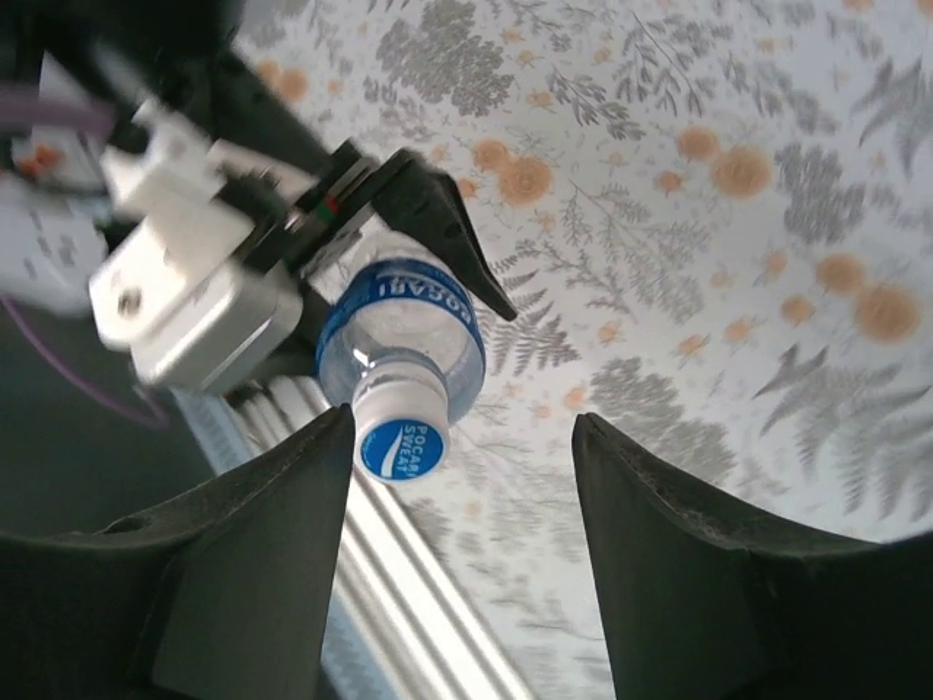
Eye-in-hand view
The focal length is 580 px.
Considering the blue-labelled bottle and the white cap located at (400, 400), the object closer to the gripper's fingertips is the white cap.
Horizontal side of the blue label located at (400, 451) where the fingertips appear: right
